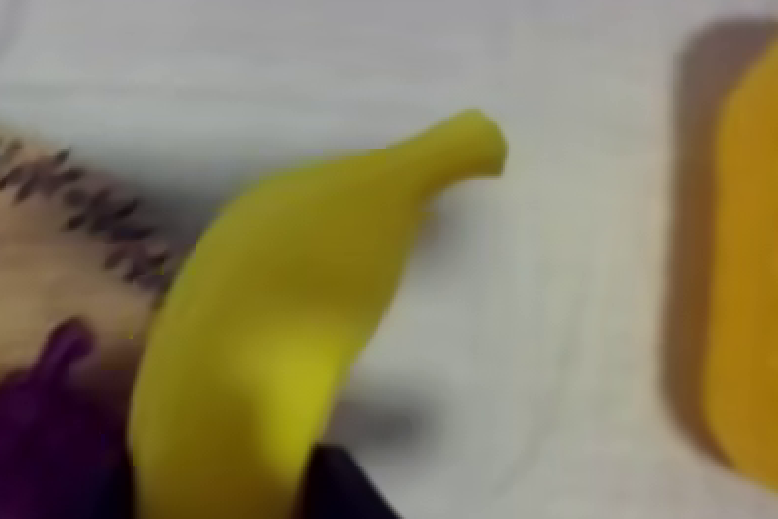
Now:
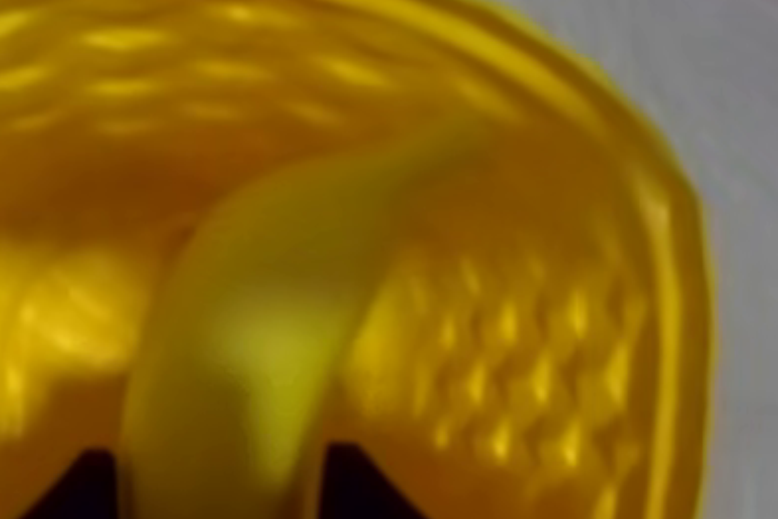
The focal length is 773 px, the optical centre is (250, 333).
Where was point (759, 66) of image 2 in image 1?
out of view
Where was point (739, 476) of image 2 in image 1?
out of view
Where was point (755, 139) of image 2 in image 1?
out of view
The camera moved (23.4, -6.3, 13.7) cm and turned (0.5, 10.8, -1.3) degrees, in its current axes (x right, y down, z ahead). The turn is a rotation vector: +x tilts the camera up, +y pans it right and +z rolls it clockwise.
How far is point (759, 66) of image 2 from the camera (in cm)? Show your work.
Same point in image 1: out of view, so can't triangulate
Depth ≈ 26.8 cm
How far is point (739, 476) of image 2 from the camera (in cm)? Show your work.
Same point in image 1: out of view, so can't triangulate
Depth ≈ 25.0 cm
